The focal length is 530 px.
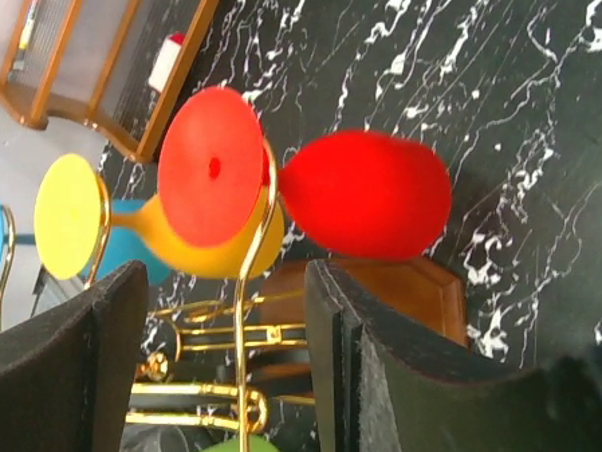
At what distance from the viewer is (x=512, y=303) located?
1.369 ft

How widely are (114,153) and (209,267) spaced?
0.466 m

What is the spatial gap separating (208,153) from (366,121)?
11.14 inches

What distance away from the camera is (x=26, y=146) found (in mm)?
745

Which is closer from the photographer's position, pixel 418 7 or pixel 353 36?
pixel 418 7

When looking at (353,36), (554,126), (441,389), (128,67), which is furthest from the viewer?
(128,67)

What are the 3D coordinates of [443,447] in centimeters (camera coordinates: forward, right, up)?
(6.0, 1.6, -2.4)

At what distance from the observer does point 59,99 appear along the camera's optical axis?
0.715 metres

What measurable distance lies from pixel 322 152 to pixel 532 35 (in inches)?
8.96

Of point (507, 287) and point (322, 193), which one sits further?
point (507, 287)

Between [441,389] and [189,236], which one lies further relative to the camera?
[189,236]

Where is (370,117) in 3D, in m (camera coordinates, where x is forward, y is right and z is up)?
(0.500, 0.065, 0.102)

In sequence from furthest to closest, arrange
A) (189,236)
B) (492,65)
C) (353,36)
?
(353,36) > (492,65) > (189,236)

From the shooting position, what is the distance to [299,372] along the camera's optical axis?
34.3 cm

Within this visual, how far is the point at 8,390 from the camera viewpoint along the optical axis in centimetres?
6.1

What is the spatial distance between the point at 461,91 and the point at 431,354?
40.7 cm

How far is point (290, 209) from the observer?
297 millimetres

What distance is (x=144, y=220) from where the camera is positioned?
0.354 m

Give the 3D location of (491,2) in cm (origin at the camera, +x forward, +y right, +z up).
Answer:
(43.8, 15.5, 18.3)

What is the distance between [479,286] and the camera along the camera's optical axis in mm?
433

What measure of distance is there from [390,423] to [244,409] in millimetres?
164

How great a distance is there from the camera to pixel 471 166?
44.1 centimetres

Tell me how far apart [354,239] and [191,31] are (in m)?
0.439
